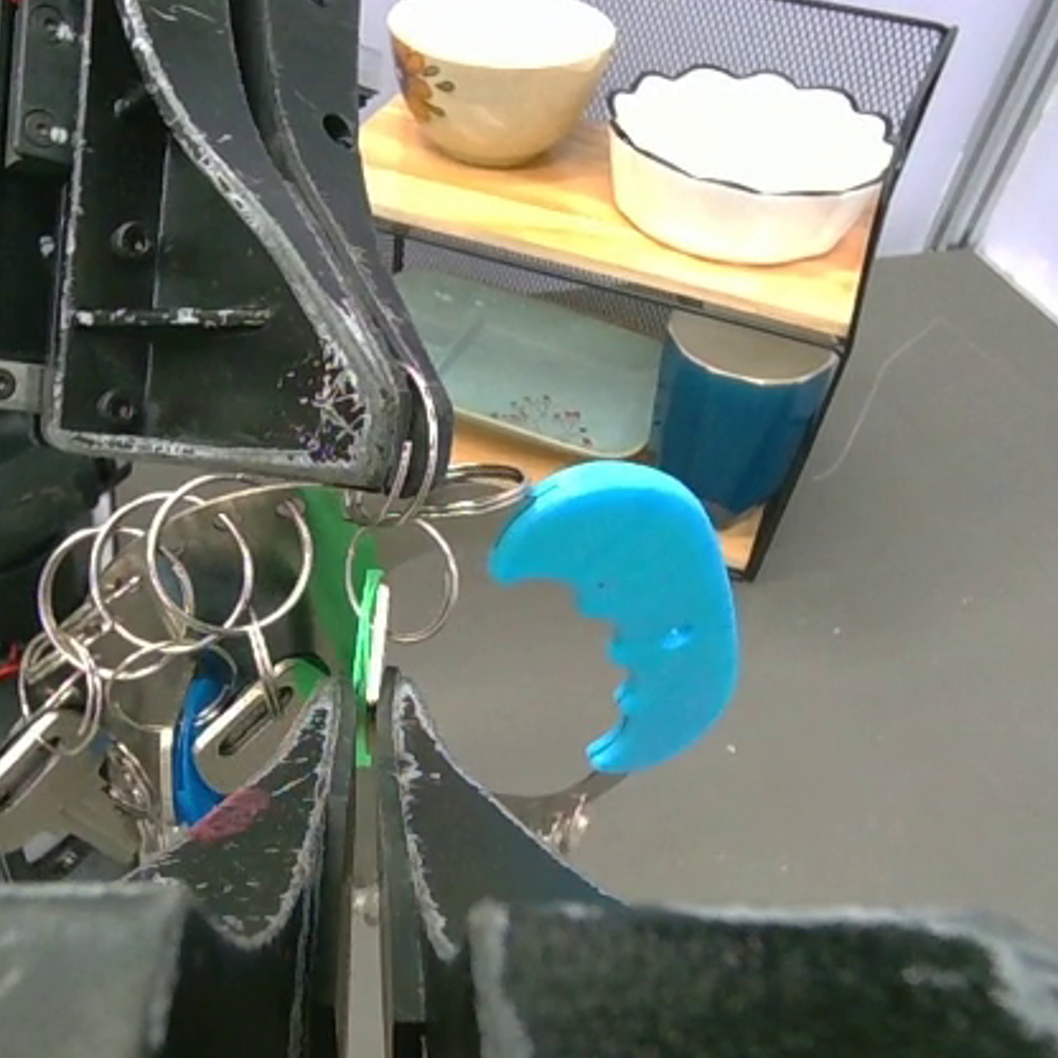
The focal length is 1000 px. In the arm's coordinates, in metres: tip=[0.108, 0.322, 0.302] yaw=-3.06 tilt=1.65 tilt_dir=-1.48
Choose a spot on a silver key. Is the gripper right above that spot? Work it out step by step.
Silver key: pixel (44, 787)
Where the gripper would land: (371, 700)
Gap right in the image ≈ -0.052 m
Gap up in the image ≈ -0.005 m
Image right, in the arm's axes = (cos(yaw), sin(yaw)) = (cos(-3.06), sin(-3.06)) = (-0.997, -0.082)
Image up, in the arm's axes = (-sin(yaw), cos(yaw)) = (0.082, -0.997)
Move = gap right * image right + gap up * image up = -0.052 * (-0.997, -0.082) + (-0.005) * (0.082, -0.997) = (0.051, 0.009) m
Target = tip + move = (0.108, 0.322) + (0.051, 0.009) = (0.159, 0.331) m
Distance to move = sqrt(0.051^2 + 0.009^2) = 0.052 m
Lined up (within 0.02 m)? 0.052 >= 0.02, so no
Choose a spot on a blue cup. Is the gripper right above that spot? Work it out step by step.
Blue cup: pixel (738, 390)
Where the gripper would land: (371, 700)
Gap right in the image ≈ 0.179 m
Gap up in the image ≈ 0.310 m
Image right, in the arm's axes = (cos(yaw), sin(yaw)) = (cos(-3.06), sin(-3.06)) = (-0.997, -0.082)
Image up, in the arm's axes = (-sin(yaw), cos(yaw)) = (0.082, -0.997)
Move = gap right * image right + gap up * image up = 0.179 * (-0.997, -0.082) + 0.310 * (0.082, -0.997) = (-0.153, -0.324) m
Target = tip + move = (0.108, 0.322) + (-0.153, -0.324) = (-0.045, -0.002) m
Distance to move = sqrt((-0.153)^2 + (-0.324)^2) = 0.358 m
Lined up (within 0.02 m)? 0.358 >= 0.02, so no
